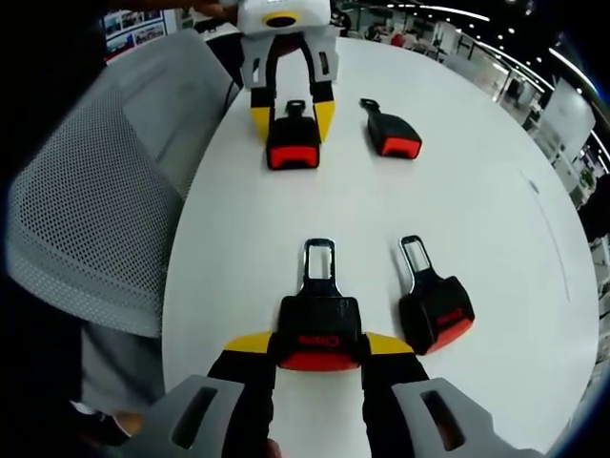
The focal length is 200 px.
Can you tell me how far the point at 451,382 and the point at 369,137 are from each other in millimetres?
283

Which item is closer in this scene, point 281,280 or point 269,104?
point 281,280

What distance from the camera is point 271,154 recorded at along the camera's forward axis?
0.180 meters

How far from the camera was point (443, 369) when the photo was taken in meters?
0.113

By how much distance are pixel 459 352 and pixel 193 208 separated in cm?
28.3

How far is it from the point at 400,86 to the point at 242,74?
15.89 inches

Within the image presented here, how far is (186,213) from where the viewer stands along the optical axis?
6.83 inches

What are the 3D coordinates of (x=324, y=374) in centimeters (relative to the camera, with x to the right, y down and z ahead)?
(0.9, 9.6, 11.7)

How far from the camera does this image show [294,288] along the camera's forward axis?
146 millimetres

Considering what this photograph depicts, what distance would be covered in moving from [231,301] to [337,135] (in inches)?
8.65

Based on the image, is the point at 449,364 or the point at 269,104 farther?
the point at 269,104

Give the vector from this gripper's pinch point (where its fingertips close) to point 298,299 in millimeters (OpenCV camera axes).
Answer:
(-12, -23, -4)

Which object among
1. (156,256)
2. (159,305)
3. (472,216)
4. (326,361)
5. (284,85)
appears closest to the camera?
(326,361)

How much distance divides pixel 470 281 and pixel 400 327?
8.9 cm

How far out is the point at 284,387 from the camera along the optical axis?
11.2 centimetres

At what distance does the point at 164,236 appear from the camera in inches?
7.03

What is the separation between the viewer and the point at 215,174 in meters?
0.197

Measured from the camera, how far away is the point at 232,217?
17.2cm

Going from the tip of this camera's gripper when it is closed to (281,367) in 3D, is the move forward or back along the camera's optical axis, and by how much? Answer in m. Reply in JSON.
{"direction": "back", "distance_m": 0.023}

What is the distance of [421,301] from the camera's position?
0.388 feet

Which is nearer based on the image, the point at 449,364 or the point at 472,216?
the point at 449,364

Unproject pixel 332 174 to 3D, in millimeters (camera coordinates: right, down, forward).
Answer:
(21, -63, 197)

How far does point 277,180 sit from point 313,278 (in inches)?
4.09

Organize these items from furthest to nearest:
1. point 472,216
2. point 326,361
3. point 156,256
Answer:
point 472,216
point 156,256
point 326,361

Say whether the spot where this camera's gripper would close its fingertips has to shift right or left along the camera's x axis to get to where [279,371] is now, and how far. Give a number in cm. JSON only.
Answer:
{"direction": "left", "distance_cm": 2.6}

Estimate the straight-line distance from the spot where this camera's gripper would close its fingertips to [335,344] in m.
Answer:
0.025

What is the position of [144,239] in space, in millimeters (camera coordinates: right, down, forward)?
(-165, 4, 150)
